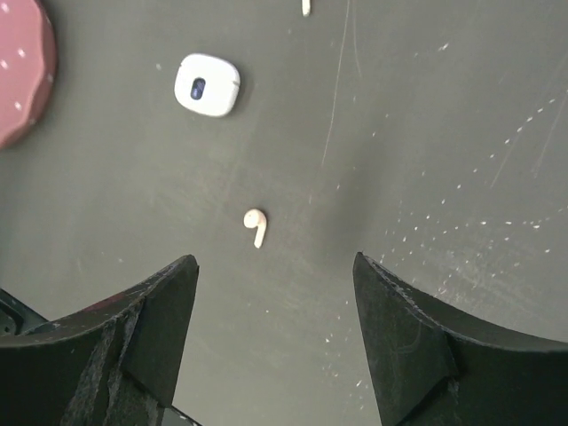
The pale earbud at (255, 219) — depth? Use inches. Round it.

The camera is 11 in from the pale earbud at (255, 219).

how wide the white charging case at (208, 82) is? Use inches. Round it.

It measures about 2 in.

